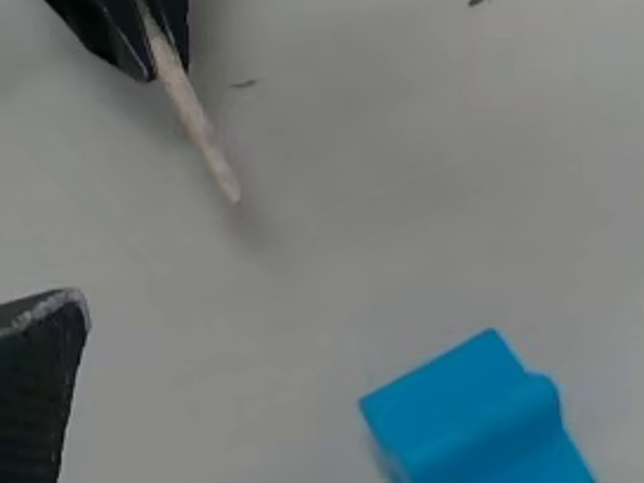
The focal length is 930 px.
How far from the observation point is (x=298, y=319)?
0.185 metres

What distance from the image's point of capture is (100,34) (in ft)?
0.634

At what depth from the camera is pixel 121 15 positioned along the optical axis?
0.188 metres

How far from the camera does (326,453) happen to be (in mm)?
169

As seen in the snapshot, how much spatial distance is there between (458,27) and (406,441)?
0.112 m

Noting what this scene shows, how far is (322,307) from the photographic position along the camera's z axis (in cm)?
18.5

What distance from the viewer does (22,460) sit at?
0.079 metres

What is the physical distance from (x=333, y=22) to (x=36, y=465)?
0.535 feet

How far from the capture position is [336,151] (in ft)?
0.674

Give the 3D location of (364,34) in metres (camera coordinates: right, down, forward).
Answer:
(0.010, -0.050, 0.223)

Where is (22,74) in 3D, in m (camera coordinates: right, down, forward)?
(-0.074, -0.041, 0.226)

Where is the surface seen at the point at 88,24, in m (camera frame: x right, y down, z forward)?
(-0.049, -0.046, 0.195)

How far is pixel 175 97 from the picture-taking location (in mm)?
192

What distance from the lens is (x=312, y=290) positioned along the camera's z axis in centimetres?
18.8
